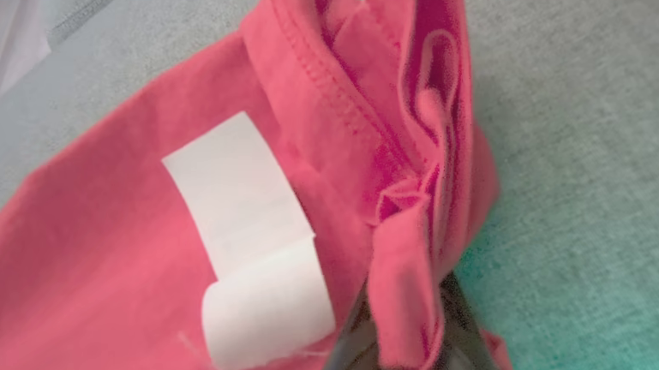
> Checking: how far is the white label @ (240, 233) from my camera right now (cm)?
10.7
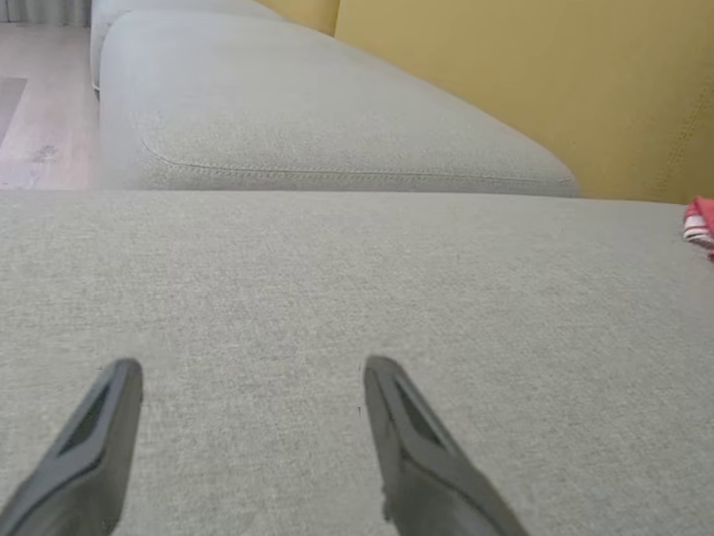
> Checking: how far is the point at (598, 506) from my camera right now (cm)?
18.7
